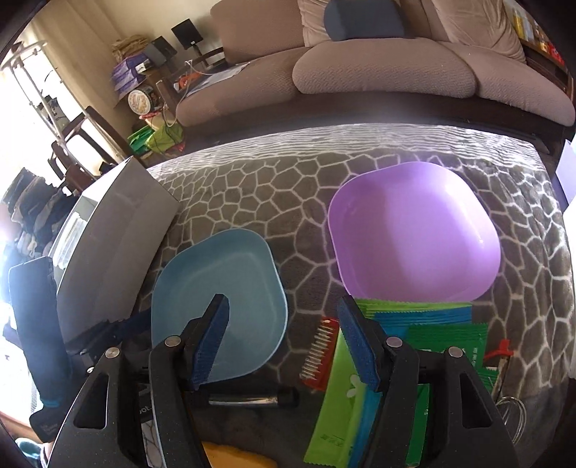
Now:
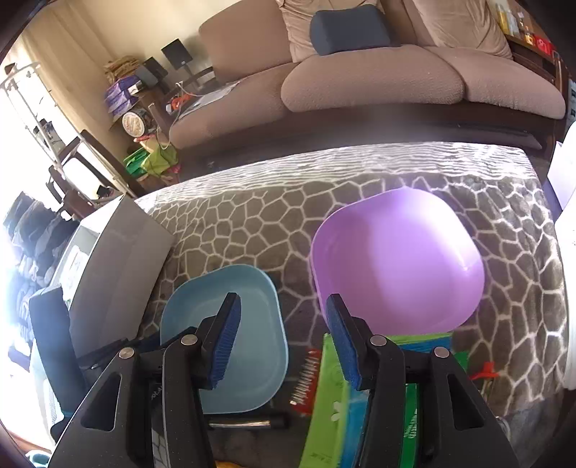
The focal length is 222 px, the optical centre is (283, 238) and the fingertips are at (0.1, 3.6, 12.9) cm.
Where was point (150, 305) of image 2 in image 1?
[150, 274]
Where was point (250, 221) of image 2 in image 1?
[260, 188]
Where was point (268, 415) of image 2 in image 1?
[275, 391]
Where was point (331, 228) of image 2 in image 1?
[347, 195]
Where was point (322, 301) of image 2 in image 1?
[339, 266]
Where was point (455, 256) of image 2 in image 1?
[472, 230]
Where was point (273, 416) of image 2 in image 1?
[281, 393]
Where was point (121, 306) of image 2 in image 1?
[118, 276]
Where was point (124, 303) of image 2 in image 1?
[122, 272]
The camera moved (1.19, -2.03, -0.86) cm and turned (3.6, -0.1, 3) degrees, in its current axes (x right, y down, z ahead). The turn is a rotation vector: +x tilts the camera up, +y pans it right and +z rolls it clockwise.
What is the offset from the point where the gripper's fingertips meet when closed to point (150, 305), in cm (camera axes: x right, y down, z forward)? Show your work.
Match in image 1: (150, 274)
Lens distortion: too large to triangulate
Estimated depth ≈ 25.0 cm
Right of the camera ≈ -17.8 cm
Down from the camera ≈ 9.0 cm
From the fingertips = (right, down, depth) − fingertips = (-17.8, 9.0, 25.0) − (0.1, 3.6, 12.9) = (-17.9, 5.4, 12.1) cm
Would the fingertips close on that exact spot? no
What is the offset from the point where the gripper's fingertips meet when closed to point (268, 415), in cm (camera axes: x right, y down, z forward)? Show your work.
Match in image 1: (275, 391)
Lens distortion: too large to triangulate
Estimated depth ≈ 12.8 cm
Right of the camera ≈ -1.1 cm
Down from the camera ≈ 13.4 cm
From the fingertips = (right, down, depth) − fingertips = (-1.1, 13.4, 12.8) − (0.1, 3.6, 12.9) = (-1.2, 9.8, -0.1) cm
Would the fingertips close on that exact spot? no
